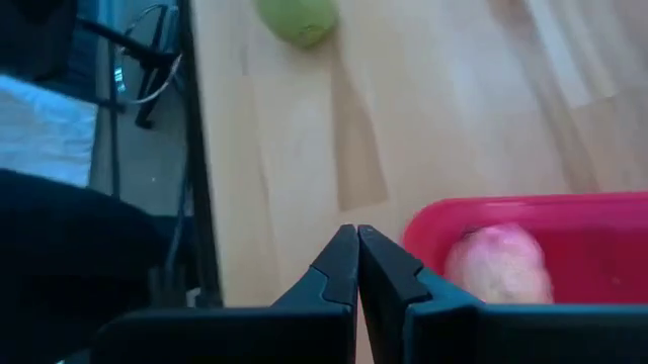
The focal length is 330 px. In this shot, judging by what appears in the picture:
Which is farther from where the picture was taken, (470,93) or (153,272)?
(153,272)

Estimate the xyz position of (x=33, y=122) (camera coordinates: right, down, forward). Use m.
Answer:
(-1.518, -0.309, 1.668)

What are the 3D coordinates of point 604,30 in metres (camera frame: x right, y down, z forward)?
(0.123, -0.068, 0.146)

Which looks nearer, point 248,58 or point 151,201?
point 248,58

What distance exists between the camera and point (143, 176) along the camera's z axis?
5.116 feet

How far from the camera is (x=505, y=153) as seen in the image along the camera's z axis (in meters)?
0.16

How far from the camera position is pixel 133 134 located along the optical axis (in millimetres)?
1643

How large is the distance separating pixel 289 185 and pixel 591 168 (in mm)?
158

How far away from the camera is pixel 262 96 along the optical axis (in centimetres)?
23.3

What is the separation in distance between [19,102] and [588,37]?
227.2 cm

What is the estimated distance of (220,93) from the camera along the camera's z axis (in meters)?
0.25

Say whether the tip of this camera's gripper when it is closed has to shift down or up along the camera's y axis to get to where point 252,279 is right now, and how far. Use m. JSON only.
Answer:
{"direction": "down", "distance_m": 0.045}

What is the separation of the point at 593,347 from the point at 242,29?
0.894 ft

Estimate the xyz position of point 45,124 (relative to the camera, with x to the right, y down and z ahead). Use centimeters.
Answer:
(-149.0, -30.4, 170.1)

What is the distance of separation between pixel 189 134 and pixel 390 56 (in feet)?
0.55

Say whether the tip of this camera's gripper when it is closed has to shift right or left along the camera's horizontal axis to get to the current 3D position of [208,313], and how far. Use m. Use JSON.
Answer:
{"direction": "left", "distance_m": 0.023}

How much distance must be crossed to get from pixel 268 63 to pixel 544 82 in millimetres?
170

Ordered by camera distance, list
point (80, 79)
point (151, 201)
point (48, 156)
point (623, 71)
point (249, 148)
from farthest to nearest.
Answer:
1. point (80, 79)
2. point (48, 156)
3. point (151, 201)
4. point (249, 148)
5. point (623, 71)

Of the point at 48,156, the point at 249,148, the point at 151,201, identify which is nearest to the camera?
the point at 249,148

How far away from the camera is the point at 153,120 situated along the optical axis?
1.57 metres

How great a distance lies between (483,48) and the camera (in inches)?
6.65

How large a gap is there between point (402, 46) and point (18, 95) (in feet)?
7.21

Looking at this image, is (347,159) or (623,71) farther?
(347,159)

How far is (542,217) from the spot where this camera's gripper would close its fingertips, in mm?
93

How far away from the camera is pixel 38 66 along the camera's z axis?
40.74 inches

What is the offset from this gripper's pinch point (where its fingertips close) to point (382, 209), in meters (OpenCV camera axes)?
(0.018, -0.004, 0.073)

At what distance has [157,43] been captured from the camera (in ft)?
4.82
